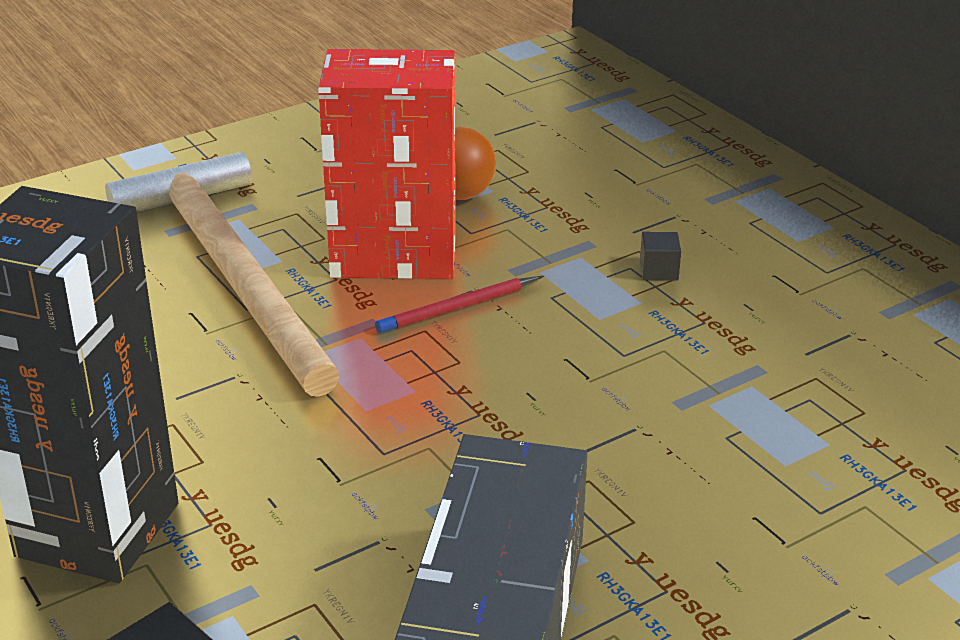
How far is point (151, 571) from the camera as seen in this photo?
2.798ft

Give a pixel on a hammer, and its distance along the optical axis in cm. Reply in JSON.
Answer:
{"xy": [232, 256], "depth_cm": 107.8}

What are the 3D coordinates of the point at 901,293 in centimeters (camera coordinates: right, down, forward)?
(30.2, -1.9, 108.7)

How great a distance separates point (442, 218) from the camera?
1.070 metres

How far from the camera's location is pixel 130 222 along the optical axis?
2.558 ft

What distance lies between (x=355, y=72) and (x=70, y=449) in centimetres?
35.8

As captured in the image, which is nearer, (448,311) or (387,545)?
(387,545)

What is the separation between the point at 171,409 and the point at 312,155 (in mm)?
344

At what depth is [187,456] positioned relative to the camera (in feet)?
3.068

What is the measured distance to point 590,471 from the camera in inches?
36.42

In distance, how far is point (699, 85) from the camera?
1340 millimetres

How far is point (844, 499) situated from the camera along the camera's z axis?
35.64 inches

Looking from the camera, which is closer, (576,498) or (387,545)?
(576,498)

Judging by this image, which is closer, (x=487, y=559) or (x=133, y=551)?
(x=487, y=559)

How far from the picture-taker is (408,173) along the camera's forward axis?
1.049 meters

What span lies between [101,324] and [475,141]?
0.456 m

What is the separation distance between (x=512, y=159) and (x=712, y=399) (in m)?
0.344

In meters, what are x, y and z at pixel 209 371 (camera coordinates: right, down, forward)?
(-0.180, 0.034, 1.007)

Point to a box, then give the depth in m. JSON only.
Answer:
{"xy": [79, 386], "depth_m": 0.766}
